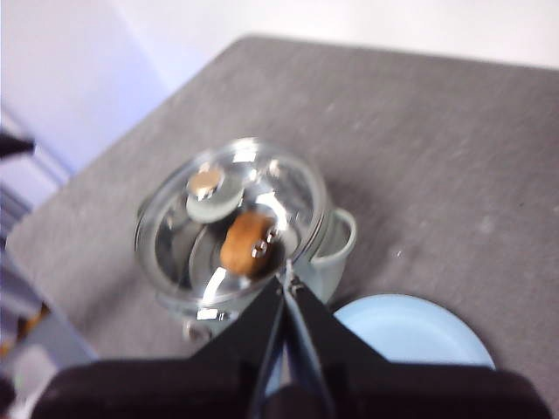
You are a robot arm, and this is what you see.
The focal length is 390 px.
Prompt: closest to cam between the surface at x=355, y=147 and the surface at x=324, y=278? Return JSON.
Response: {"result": "surface at x=324, y=278"}

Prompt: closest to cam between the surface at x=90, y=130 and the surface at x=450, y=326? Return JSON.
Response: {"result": "surface at x=450, y=326"}

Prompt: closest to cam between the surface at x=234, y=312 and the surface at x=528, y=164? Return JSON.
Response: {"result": "surface at x=234, y=312"}

